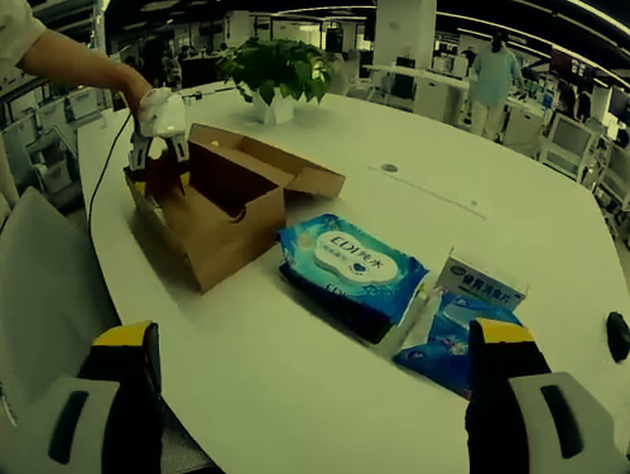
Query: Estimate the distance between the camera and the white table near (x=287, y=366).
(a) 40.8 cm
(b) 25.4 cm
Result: (b) 25.4 cm
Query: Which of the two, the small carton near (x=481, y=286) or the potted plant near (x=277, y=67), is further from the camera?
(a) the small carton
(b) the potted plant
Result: (b) the potted plant
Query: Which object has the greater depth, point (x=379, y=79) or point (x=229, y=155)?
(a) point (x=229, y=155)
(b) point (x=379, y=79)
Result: (b) point (x=379, y=79)
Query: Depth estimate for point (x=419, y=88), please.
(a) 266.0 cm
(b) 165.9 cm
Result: (a) 266.0 cm
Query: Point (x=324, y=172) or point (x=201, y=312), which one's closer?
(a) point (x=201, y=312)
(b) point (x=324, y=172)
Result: (a) point (x=201, y=312)
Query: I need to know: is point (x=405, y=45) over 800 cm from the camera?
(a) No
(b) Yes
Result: (a) No
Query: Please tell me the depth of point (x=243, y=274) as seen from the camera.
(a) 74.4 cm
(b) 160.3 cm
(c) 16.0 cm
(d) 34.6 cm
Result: (d) 34.6 cm
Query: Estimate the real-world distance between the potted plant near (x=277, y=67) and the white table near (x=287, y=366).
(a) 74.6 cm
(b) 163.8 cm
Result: (a) 74.6 cm
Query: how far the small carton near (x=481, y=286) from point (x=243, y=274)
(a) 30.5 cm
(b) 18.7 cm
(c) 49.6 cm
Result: (a) 30.5 cm
